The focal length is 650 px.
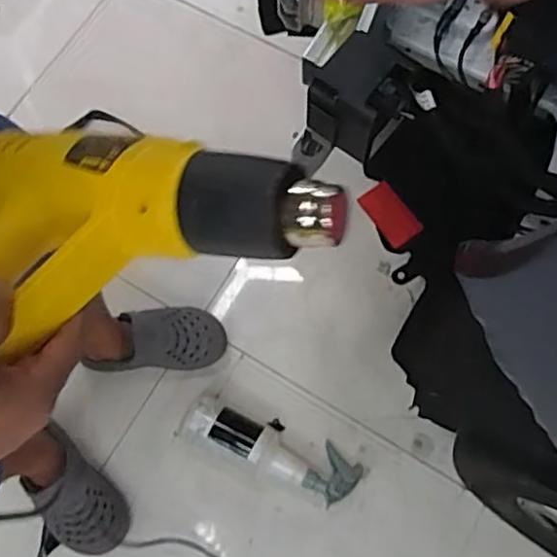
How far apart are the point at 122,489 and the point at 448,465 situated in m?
0.566

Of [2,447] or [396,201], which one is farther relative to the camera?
[396,201]

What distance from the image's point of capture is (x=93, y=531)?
1066mm

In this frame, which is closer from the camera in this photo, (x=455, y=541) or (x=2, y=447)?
(x=2, y=447)

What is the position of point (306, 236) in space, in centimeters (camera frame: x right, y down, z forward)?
(1.6, -2.3, 35.4)

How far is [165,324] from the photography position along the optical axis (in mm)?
1175

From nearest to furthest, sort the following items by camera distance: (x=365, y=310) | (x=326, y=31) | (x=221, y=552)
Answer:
(x=326, y=31), (x=221, y=552), (x=365, y=310)

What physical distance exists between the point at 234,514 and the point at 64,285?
0.871m

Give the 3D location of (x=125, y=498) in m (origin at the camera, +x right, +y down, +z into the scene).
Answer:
(-0.258, 0.372, 1.105)

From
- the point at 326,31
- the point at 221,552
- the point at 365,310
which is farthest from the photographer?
the point at 365,310

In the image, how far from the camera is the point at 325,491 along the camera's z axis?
110.1cm

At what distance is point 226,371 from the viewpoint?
3.988 ft

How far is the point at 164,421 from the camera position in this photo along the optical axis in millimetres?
1171

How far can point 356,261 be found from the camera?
1273 mm

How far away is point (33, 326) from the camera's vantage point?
14.04 inches

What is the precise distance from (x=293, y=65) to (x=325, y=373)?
0.683 m

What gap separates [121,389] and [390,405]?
49.5 cm

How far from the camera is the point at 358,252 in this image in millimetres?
1276

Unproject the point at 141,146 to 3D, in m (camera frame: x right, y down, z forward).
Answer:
(-0.081, -0.078, 0.380)

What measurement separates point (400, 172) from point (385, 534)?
0.618 metres

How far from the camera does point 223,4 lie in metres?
1.450

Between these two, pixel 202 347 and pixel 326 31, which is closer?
pixel 326 31

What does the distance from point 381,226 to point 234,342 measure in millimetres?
395
